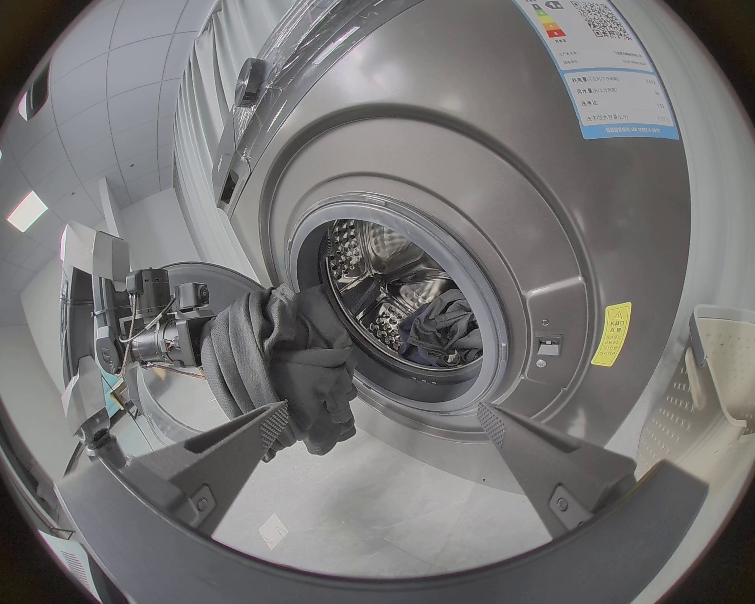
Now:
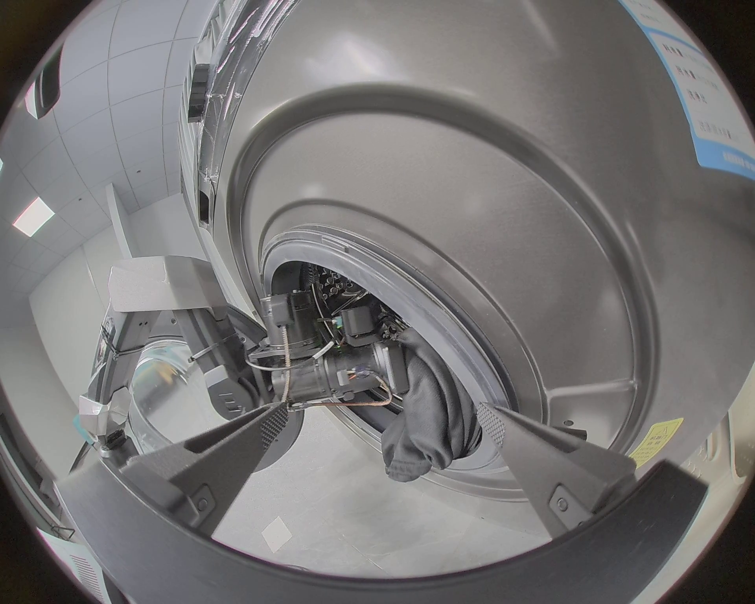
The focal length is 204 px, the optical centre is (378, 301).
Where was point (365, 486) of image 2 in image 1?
[368, 462]
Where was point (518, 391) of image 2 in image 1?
[504, 298]
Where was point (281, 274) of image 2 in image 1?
[309, 240]
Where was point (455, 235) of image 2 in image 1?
[457, 190]
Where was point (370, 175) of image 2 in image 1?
[405, 156]
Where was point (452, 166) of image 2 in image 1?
[455, 151]
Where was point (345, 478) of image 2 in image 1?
[348, 456]
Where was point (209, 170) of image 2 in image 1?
[248, 150]
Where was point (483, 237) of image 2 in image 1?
[472, 189]
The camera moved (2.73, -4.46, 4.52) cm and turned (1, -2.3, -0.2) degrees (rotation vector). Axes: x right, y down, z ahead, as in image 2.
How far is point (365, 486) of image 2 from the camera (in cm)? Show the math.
Same point in image 1: (368, 462)
Lens distortion: too large to triangulate
Depth by eye ≈ 46.8 cm
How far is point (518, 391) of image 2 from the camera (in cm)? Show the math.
Same point in image 1: (504, 298)
Lens distortion: too large to triangulate
Depth by eye ≈ 8.6 cm
